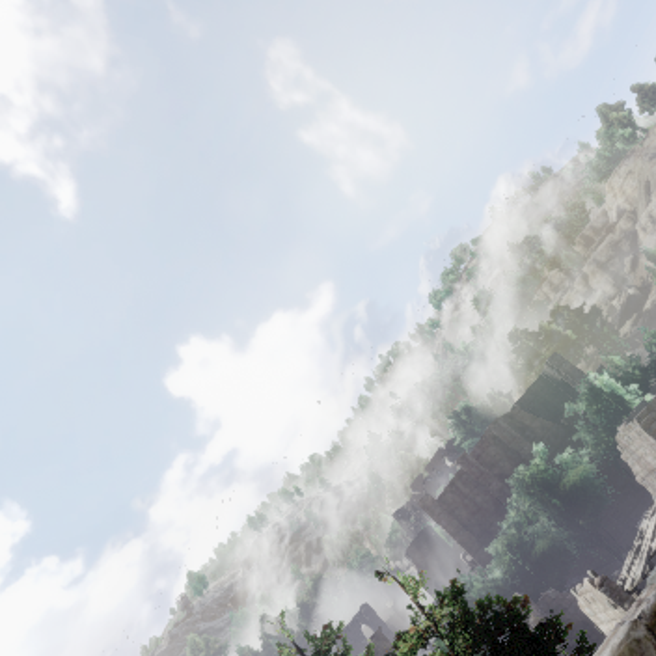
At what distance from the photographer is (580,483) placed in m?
45.0

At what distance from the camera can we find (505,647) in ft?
44.4

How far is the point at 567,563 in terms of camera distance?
143 ft

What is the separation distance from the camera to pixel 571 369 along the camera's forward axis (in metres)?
61.1

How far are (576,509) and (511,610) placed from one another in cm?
3465

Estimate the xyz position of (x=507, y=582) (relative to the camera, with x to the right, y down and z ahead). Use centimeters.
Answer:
(1202, 1646, 4303)

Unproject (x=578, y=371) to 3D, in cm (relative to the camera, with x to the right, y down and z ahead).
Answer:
(2496, 378, 6099)

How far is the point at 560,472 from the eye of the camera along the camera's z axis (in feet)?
150

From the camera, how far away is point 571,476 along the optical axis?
4525 cm

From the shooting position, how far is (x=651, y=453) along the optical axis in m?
34.4

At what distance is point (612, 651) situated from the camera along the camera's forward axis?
6879 millimetres

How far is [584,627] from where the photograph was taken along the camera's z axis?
125ft

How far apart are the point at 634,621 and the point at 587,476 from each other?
135 feet

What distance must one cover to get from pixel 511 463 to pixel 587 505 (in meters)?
10.7

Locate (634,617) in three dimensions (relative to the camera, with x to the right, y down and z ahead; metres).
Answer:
(3.34, 3.06, 7.08)
